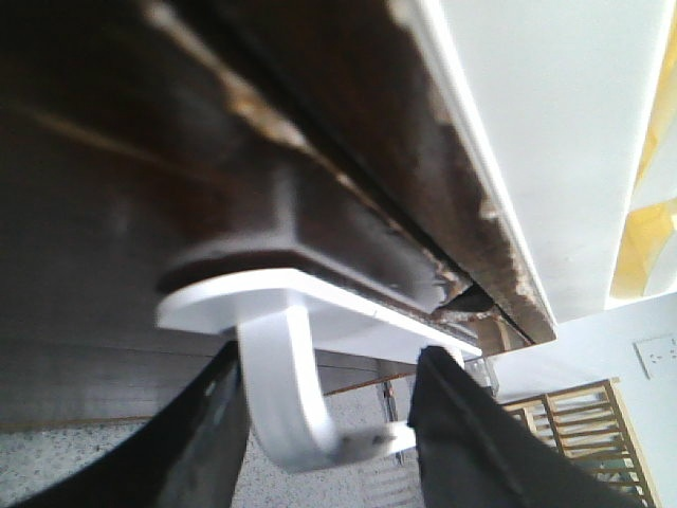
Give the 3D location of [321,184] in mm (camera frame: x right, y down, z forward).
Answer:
(-2, -6, 69)

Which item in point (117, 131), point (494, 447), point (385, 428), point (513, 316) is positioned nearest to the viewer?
point (117, 131)

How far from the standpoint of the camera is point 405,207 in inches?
3.26

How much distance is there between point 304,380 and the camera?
0.10 meters

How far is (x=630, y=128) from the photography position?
0.288 feet

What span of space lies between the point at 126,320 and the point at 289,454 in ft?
0.14

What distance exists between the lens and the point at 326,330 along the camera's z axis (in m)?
0.13

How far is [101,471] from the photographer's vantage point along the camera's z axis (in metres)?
0.07

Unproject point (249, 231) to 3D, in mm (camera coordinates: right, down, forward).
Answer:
(-13, 0, 77)

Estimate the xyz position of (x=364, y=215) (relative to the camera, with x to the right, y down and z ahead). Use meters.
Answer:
(0.004, -0.003, 0.082)

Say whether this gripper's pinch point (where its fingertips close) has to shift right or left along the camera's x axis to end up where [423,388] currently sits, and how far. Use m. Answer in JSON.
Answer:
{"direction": "right", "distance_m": 0.019}

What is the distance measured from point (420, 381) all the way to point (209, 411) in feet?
0.17

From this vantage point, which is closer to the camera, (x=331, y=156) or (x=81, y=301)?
(x=331, y=156)

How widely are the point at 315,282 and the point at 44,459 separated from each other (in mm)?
198

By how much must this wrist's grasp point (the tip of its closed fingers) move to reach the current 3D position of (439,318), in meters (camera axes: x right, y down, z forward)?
(0.034, -0.004, 0.060)

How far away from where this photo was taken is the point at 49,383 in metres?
0.14

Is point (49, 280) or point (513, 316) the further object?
point (513, 316)

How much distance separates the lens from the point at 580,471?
0.07 m

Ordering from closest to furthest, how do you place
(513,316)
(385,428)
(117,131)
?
(117,131), (385,428), (513,316)

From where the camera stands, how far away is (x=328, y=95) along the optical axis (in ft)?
0.17

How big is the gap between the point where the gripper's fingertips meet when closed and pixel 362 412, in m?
0.48

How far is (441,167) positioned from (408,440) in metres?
0.07

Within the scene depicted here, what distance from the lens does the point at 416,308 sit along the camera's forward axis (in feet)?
0.50

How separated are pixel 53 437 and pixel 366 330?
0.581 ft

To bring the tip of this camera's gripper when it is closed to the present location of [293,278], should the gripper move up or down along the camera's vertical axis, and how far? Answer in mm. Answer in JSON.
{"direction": "up", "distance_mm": 25}

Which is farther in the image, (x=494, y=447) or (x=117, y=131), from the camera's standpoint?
(x=494, y=447)

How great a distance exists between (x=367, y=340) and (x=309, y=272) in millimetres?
56
